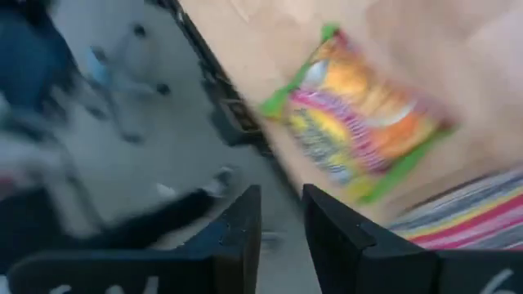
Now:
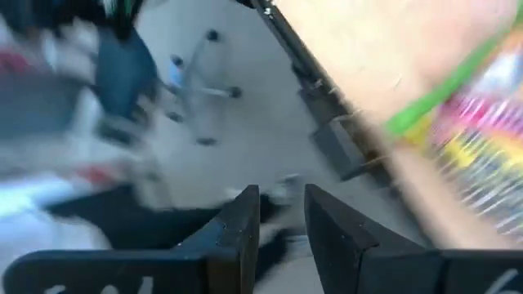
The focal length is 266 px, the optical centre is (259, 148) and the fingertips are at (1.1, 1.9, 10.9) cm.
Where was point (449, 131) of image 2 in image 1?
[293, 109]
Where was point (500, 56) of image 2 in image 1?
[316, 60]
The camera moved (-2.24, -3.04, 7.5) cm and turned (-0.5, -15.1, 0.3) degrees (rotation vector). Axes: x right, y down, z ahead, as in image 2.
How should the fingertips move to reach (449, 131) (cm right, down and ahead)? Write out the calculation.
Same point in image 1: (293, 109)
Lens distortion: small
With the camera's turn undone = (293, 109) rotated by (0.5, 15.1, -0.3) degrees = (368, 103)
Disparity in x = 368 - 449 = -81 px
Pixels from centre = 368 - 259 = 109 px
Depth = (focal length * move right - pixels from centre * move ahead) / disparity = (266 * (-2.24) - 109 * 7.5) / (-81) = (-595.84 - 817.5) / (-81) = -1413.34 / (-81) = 17.4 cm
Right of the camera ≈ 12.6 cm
Down from the camera ≈ -1.2 cm
From the fingertips = (right, down, depth) - fingertips = (12.6, -1.2, 17.4) - (1.1, 1.9, 10.9) = (11.5, -3.1, 6.5) cm
Between the fingers? no
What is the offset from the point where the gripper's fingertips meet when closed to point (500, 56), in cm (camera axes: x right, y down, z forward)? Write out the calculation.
Same point in image 1: (316, 60)
Lens distortion: small
With the camera's turn undone = (316, 60) rotated by (0.5, 15.1, -0.3) degrees = (395, 48)
Disparity in x = 395 - 500 = -105 px
Pixels from centre = 395 - 259 = 136 px
Depth = (focal length * move right - pixels from centre * move ahead) / disparity = (266 * (-2.24) - 136 * 7.5) / (-105) = (-595.84 - 1020) / (-105) = -1615.84 / (-105) = 15.4 cm
Right of the camera ≈ 14.1 cm
Down from the camera ≈ -5.4 cm
From the fingertips = (right, down, depth) - fingertips = (14.1, -5.4, 15.4) - (1.1, 1.9, 10.9) = (13.0, -7.3, 4.5) cm
Between the fingers? no
